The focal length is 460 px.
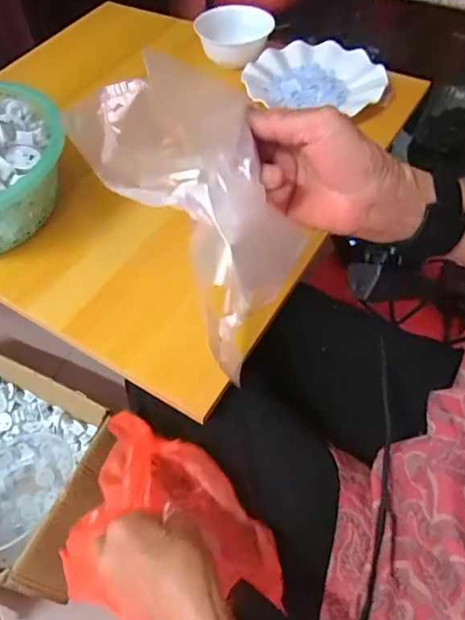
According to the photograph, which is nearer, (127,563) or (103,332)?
(127,563)

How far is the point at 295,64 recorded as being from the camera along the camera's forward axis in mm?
719

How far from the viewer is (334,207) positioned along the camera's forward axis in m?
0.349

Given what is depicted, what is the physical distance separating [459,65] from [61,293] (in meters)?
1.054

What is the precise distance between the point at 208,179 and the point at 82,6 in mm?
1309

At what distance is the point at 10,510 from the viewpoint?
778mm

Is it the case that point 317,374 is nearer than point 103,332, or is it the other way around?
point 103,332

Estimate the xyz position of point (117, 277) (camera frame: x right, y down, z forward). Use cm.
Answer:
(-12.5, -3.4, 48.7)

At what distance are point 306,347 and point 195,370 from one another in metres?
0.158

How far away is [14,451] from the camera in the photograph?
32.66 inches

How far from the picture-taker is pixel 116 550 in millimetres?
312

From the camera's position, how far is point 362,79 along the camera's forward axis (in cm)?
68.0

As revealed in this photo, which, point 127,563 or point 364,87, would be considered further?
point 364,87

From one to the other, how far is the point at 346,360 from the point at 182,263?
209mm

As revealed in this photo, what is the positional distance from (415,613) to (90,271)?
0.419 m

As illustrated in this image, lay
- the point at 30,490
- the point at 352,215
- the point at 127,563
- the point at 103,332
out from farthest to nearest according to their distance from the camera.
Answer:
1. the point at 30,490
2. the point at 103,332
3. the point at 352,215
4. the point at 127,563

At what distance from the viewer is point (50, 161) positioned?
1.526 ft

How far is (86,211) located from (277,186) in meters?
0.291

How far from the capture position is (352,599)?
0.366 meters

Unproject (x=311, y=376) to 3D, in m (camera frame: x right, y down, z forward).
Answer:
(0.084, 0.074, 0.521)

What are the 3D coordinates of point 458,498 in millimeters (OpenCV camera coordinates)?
(162, 137, 350)

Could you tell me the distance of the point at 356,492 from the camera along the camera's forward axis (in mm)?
410

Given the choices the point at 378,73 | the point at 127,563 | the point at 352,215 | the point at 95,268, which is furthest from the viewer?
the point at 378,73
